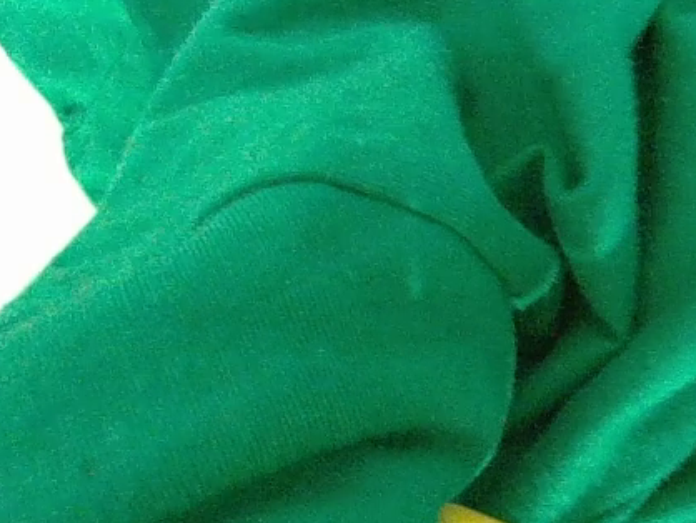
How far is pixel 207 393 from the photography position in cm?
7.4

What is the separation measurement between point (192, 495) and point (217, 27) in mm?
90

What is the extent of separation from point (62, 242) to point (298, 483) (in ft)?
0.702

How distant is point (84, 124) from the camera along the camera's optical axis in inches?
9.22

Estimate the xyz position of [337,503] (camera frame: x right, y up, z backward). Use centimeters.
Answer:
(-0.1, -2.8, -7.4)

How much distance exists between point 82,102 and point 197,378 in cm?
18.8

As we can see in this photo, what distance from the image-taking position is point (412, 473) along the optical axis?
0.258 feet

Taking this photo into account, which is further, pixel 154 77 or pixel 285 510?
pixel 154 77

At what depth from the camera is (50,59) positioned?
0.782 ft

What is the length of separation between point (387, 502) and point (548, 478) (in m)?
0.029

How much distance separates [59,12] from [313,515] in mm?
214

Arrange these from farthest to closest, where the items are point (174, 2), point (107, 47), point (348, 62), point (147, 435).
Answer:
point (107, 47) → point (174, 2) → point (348, 62) → point (147, 435)

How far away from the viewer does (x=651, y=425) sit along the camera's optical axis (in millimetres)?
92

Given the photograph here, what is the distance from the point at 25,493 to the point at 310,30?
9.2 centimetres

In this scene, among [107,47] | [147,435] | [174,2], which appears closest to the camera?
[147,435]

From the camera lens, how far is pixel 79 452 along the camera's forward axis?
0.071 m

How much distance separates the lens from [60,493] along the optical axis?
0.070 metres

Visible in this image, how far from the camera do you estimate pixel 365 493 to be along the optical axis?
0.075 meters

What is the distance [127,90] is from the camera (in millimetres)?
219

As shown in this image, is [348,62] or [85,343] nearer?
[85,343]

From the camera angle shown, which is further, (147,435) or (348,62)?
(348,62)

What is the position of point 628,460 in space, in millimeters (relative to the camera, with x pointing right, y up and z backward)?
(41, -29, -91)

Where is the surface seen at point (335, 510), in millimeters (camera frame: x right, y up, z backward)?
(-1, -28, -73)
